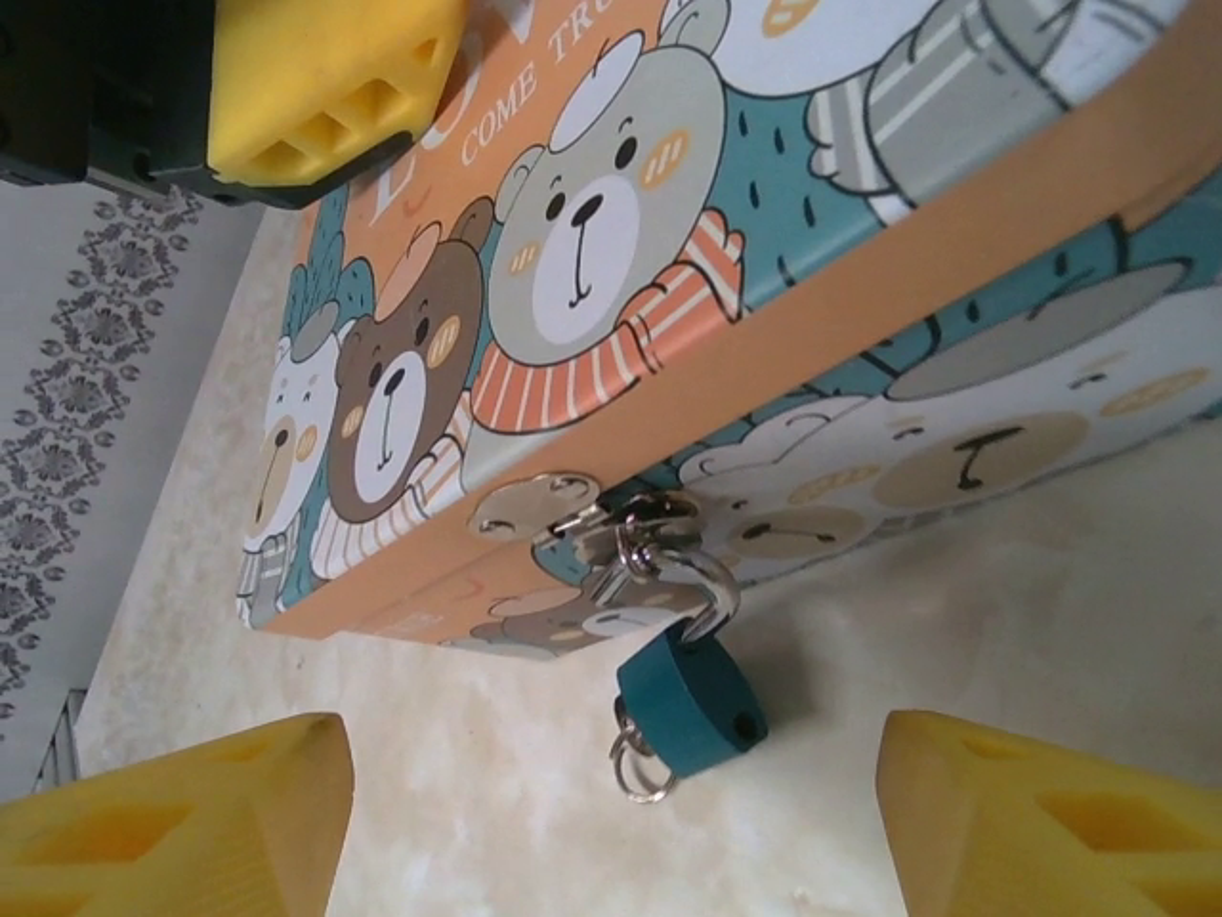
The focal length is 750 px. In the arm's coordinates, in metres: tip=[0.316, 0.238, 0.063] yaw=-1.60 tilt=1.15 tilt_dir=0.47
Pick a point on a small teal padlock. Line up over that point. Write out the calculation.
Small teal padlock: pixel (690, 715)
Going straight down, the gripper lands at: (846, 774)
Offset right in the picture ≈ -0.017 m
Offset up in the picture ≈ 0.009 m
Picture right, in the arm's axes = (cos(yaw), sin(yaw)) = (cos(-1.60), sin(-1.60)) = (-0.029, -1.000)
Picture up, in the arm's axes = (-sin(yaw), cos(yaw)) = (1.000, -0.029)
Move = offset right · picture right + offset up · picture up = -0.017 · (-0.029, -1.000) + 0.009 · (1.000, -0.029) = (0.009, 0.017) m
Goal = tip + move = (0.316, 0.238) + (0.009, 0.017) = (0.325, 0.255) m
Distance to move = √(0.009² + 0.017²) = 0.019 m
Lined up already (within 0.02 m)? 0.019 < 0.02, so yes
